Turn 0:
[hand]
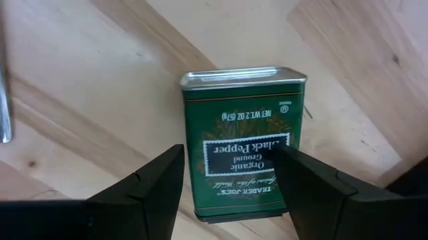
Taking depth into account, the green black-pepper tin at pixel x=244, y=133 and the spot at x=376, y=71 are 9.6 cm apart.
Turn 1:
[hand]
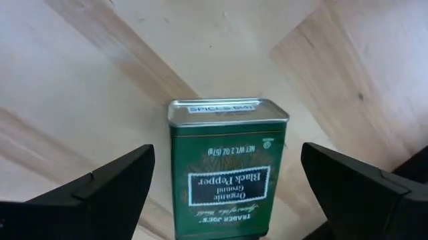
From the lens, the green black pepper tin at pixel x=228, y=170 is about 10.8 cm away.
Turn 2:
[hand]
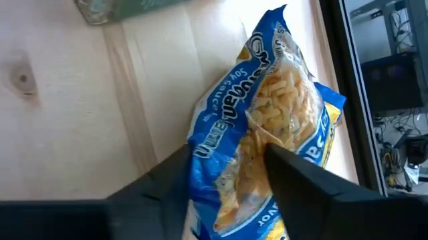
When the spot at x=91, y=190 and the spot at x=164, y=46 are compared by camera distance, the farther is the spot at x=164, y=46.
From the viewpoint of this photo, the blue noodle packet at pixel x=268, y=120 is 9.8 cm away.
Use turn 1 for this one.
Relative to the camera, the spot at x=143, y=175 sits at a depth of 9.3 cm.
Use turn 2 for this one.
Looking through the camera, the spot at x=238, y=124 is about 10.1 cm away.
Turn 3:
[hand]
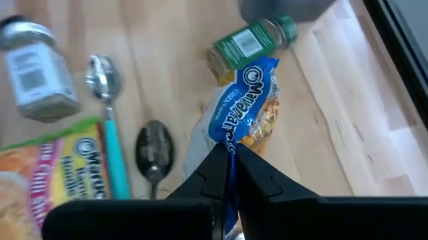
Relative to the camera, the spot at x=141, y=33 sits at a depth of 29.4 cm.
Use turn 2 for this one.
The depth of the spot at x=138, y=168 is 11.6 cm.
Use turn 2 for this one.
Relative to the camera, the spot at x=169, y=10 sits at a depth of 13.7 cm.
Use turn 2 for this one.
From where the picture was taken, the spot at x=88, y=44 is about 10.8 cm away.
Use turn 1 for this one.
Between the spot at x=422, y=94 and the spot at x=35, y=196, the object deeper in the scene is the spot at x=422, y=94.
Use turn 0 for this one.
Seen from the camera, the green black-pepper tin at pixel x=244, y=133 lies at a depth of 10.3 cm.
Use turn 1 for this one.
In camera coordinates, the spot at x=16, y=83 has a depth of 10.6 cm.
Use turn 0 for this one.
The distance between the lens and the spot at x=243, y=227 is 16.9 cm.
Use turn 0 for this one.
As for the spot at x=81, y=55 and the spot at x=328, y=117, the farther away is the spot at x=328, y=117.
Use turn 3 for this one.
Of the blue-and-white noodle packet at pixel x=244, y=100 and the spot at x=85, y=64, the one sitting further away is the spot at x=85, y=64.
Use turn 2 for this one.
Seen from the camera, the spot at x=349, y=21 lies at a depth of 24.2 cm.
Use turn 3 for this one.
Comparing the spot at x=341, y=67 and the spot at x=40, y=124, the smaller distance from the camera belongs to the spot at x=40, y=124.
